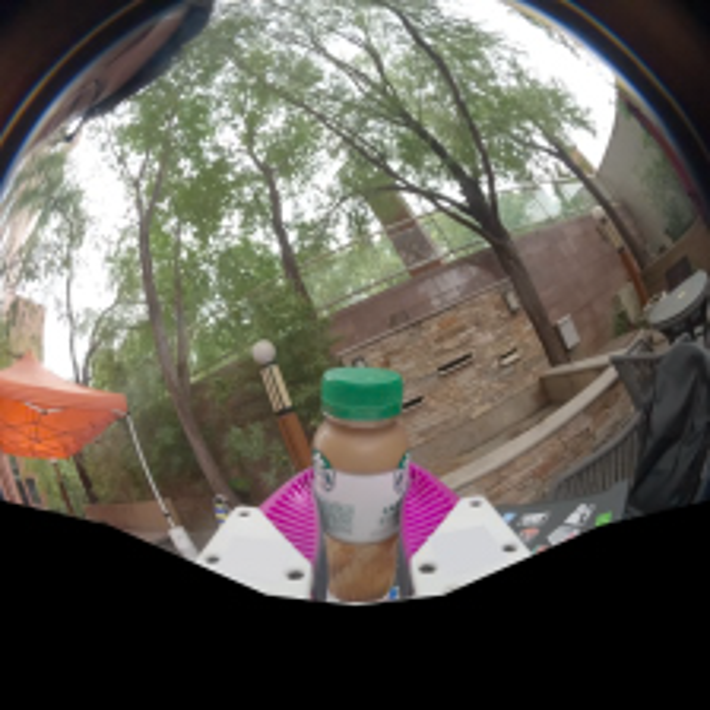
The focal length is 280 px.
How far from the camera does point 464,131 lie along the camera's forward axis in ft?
10.66

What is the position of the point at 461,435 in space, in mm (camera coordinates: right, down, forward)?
(1350, 1047, 3255)

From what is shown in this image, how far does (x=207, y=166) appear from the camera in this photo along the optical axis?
3.05 metres

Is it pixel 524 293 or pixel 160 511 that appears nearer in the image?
pixel 160 511

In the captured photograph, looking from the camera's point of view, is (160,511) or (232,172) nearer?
(160,511)

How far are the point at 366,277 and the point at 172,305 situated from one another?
2.67m

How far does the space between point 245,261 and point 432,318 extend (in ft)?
8.43

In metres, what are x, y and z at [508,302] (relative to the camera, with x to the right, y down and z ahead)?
(2.181, -0.724, 3.472)

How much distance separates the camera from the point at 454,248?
3.71 m

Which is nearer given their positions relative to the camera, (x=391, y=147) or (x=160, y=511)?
(x=160, y=511)

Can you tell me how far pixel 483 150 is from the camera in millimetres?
3220

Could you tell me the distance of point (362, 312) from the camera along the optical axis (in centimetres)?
366.0

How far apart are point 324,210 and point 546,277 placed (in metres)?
3.52

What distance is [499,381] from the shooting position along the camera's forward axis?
3.33 meters

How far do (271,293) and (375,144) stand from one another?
284.8 centimetres

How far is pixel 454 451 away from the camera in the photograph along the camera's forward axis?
10.580 ft

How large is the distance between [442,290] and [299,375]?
2220 mm

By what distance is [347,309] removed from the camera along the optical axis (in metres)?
3.68

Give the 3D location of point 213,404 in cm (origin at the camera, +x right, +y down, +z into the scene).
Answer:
(-174.5, 62.3, 307.6)

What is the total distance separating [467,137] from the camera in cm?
327.9

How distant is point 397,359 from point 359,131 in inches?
144.09
